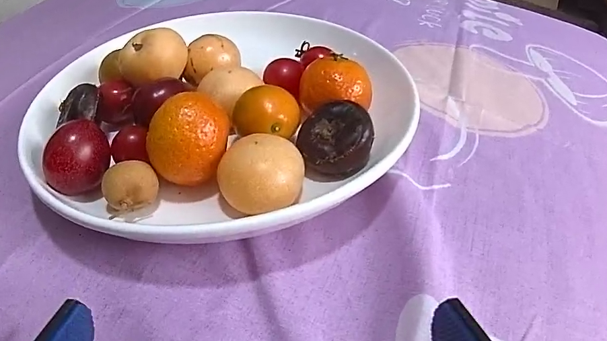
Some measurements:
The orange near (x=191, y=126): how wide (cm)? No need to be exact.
roughly 4 cm
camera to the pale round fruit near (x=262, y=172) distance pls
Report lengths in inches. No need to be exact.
Close to 8 in.
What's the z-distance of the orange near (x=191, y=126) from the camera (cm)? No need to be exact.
Roughly 20 cm from the viewpoint.
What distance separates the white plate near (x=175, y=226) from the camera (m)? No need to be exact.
It's 0.16 m away.
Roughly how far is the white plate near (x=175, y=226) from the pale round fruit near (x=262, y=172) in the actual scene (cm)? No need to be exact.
Straight line: 5 cm.
